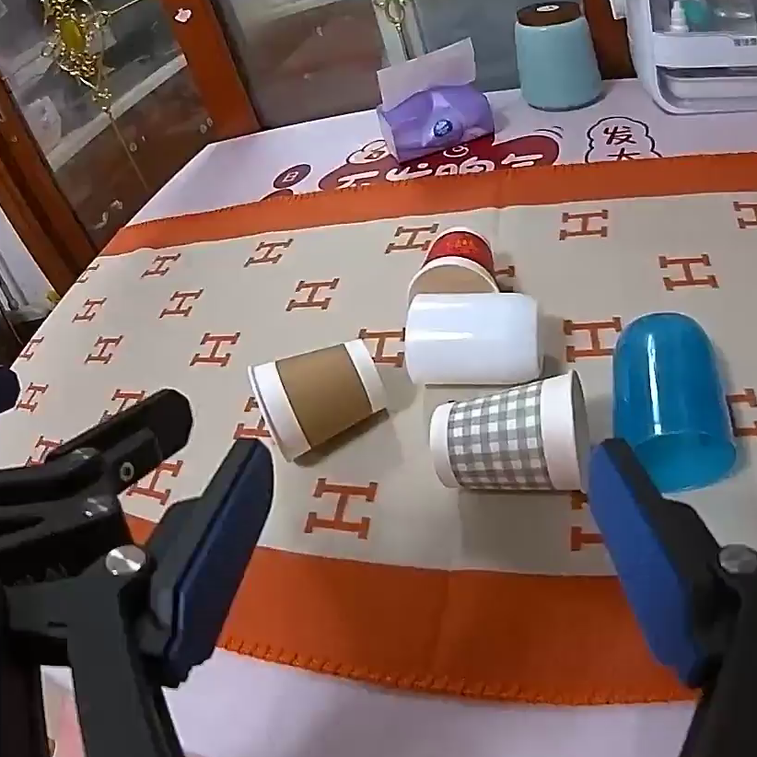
Would cropping away the right half of this picture keep the blue cup @ <670, 413> in view?
Answer:
No
If someone pokes the right side of the white cup @ <461, 339> from the camera's perspective, does it slide farther or closer with respect to the brown-sleeved paper cup @ <313, 397>?
Answer:
Closer
If a robot sorting these two by position mixed up its rule and ordered them left-to-right instead of right-to-left, which comes first, the blue cup @ <670, 413> or the white cup @ <461, 339>?
Answer:
The white cup
